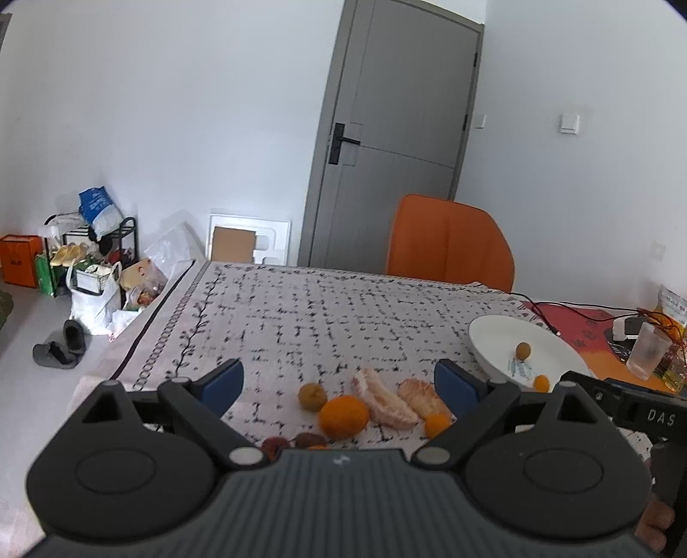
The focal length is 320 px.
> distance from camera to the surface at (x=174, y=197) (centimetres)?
Estimated at 159.0 cm.
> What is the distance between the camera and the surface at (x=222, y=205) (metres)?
Looks like 1.663 m.
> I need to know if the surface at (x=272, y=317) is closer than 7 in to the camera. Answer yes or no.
No.
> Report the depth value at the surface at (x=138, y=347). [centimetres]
Estimated at 30.4 cm.
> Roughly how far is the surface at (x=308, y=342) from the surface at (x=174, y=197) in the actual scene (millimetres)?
Best guess: 1614 mm.
